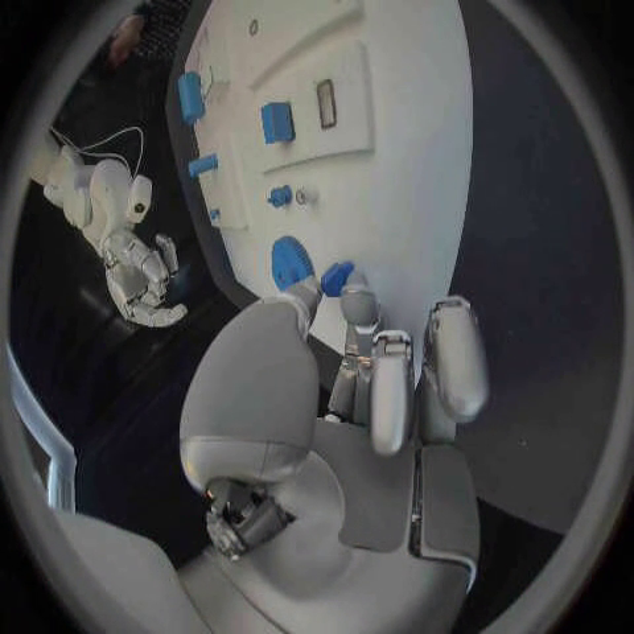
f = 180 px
pixel [403, 258] camera distance: 11 centimetres.
camera range gap pixel [275, 230] over pixel [478, 264]: 12 centimetres.
pixel [361, 235] camera distance: 12 centimetres.
camera proximity pixel [453, 268] vs pixel [304, 243]: Pixel [453, 268].
estimated 3D distance, pixel [403, 258] to pixel [361, 235]: 3 centimetres.
pixel [242, 130] camera depth: 13 centimetres.
